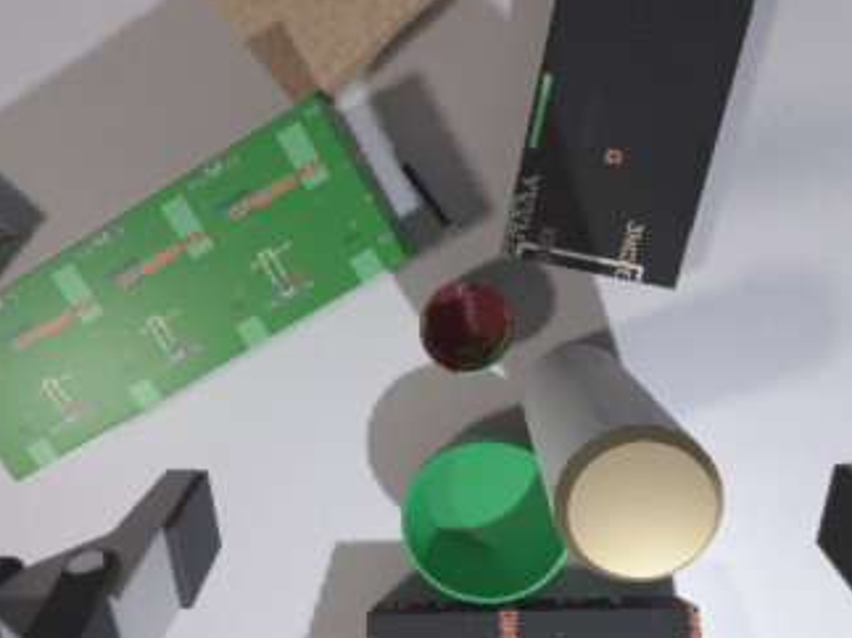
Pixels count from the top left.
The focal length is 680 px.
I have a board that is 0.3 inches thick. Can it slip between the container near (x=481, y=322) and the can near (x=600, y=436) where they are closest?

yep

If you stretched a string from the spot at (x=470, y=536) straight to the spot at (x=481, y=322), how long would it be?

4.4 inches

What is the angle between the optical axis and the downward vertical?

10°

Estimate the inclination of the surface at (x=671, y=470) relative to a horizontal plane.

0°

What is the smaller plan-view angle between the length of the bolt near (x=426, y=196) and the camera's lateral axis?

54°

